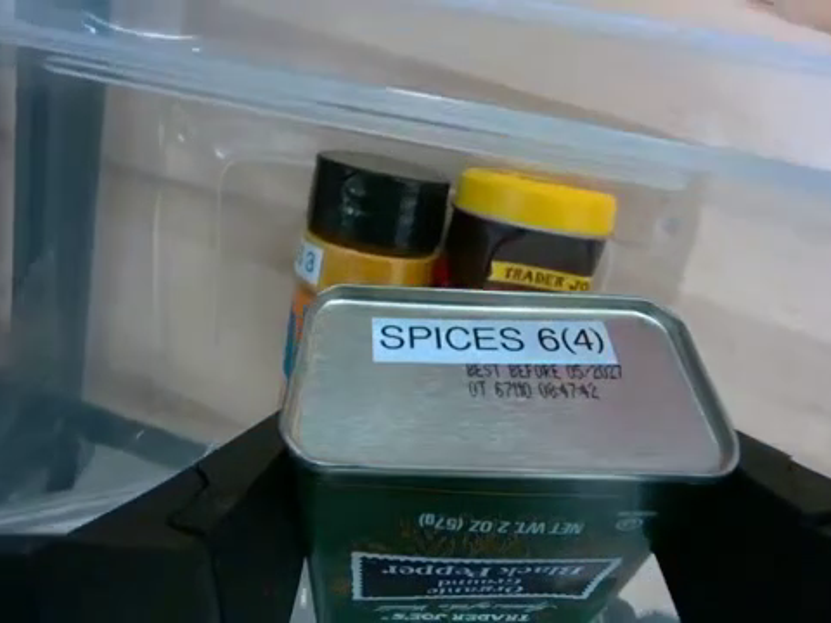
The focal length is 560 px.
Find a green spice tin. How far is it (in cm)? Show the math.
Position in the image: (504, 431)
Opposite edges: (293, 455), (736, 455)
Size in pixels = 736 - 293 = 443 px
Physical size ≈ 5.7 cm
Depth = focal length · physical size / size in pixels = 560 · 5.7 / 443 = 7.2 cm
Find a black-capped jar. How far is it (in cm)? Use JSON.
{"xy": [367, 234], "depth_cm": 16.7}
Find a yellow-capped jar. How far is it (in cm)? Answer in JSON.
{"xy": [527, 234], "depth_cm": 16.5}
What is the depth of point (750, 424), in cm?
21.5
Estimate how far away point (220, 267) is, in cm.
23.4
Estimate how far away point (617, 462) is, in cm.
7.0
